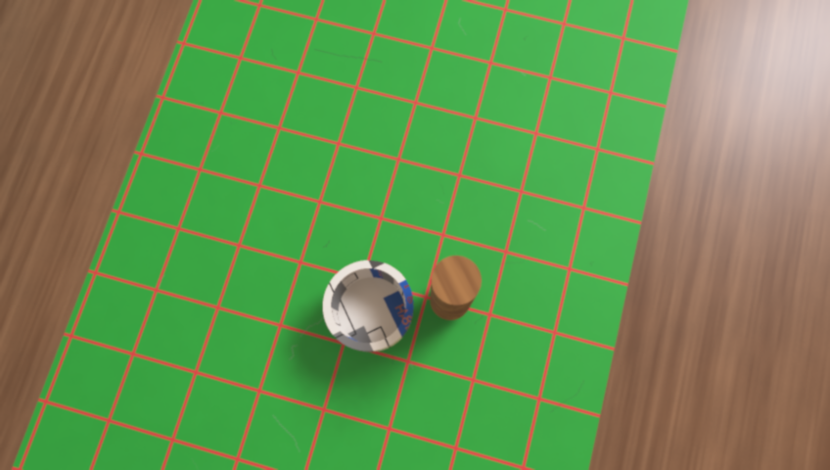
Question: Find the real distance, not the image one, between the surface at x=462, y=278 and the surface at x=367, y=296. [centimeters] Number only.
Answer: 8.1

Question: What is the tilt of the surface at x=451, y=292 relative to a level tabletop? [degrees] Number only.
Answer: 0

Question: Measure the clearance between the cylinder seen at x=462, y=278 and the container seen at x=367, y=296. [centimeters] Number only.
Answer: 0.9

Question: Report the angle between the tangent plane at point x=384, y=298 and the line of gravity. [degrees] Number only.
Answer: 90

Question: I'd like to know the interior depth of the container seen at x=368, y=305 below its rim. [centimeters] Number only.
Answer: 2.5

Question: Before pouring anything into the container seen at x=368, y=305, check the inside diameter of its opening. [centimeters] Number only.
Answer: 3.8

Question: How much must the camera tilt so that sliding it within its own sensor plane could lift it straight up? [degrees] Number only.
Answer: 77

